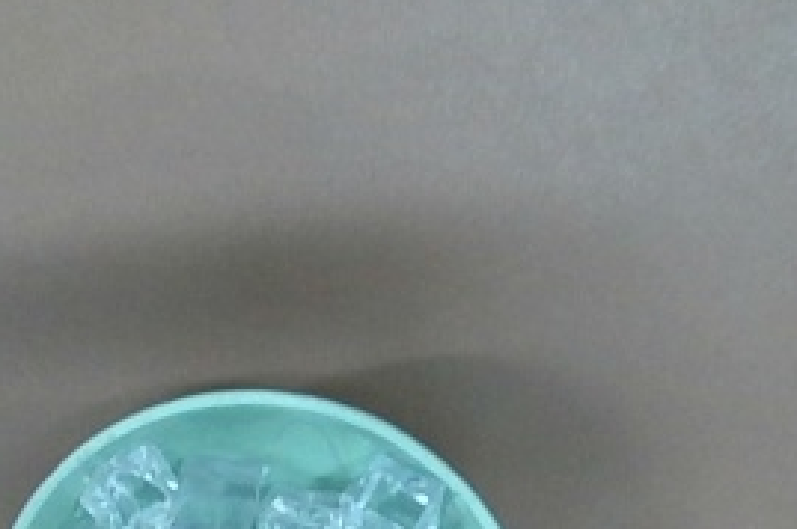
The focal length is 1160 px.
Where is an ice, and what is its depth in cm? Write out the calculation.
Location: (132, 491)
Opposite edges: (95, 521), (170, 471)
Size in the image = sqrt((170 - 95)**2 + (521 - 471)**2) = 90 px
Actual size ~ 2.3 cm
Depth = focal length * actual size / size in the image = 1160 * 2.3 / 90 = 29.6 cm
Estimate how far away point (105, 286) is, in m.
0.314
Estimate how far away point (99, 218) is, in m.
0.309
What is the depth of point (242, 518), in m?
0.306
